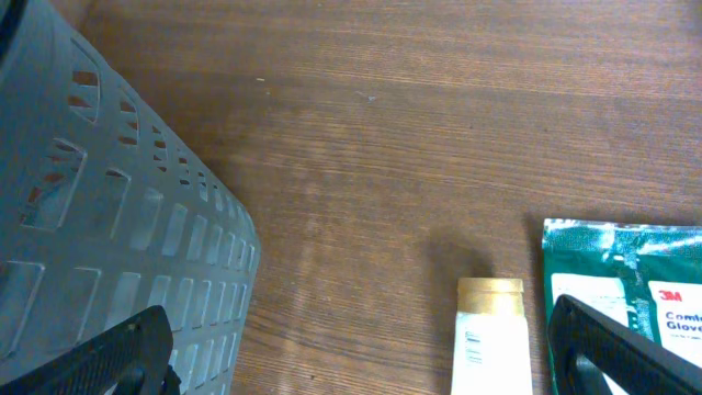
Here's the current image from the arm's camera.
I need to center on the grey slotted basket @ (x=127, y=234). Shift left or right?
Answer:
Left
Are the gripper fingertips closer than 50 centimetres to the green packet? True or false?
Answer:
True
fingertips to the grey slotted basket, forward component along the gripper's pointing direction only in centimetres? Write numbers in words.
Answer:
Five centimetres
